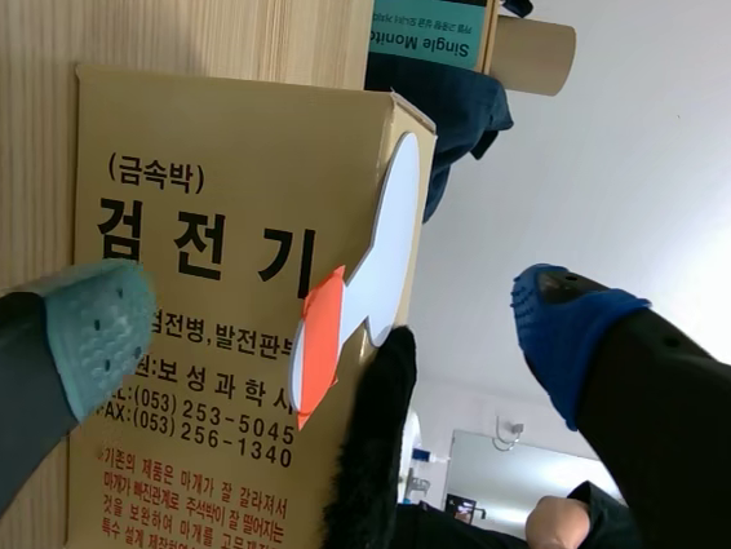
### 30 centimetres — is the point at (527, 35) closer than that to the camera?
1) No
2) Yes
1)

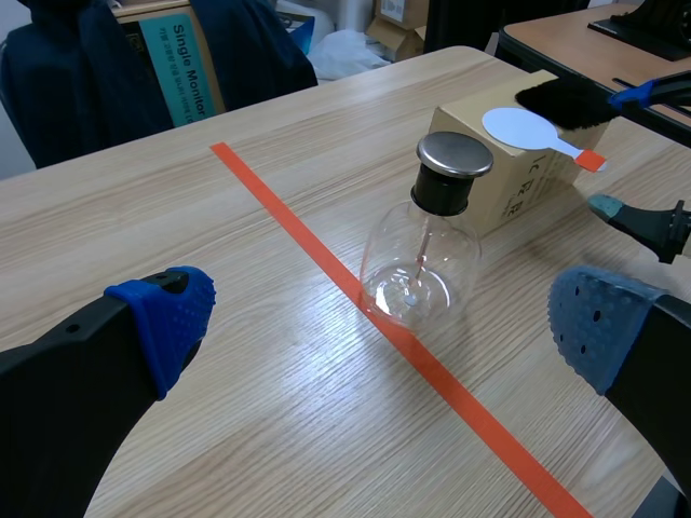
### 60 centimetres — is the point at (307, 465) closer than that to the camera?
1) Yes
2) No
1)

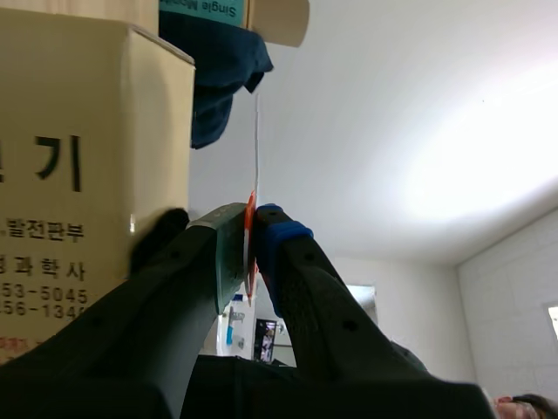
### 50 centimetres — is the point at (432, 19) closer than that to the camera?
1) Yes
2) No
2)

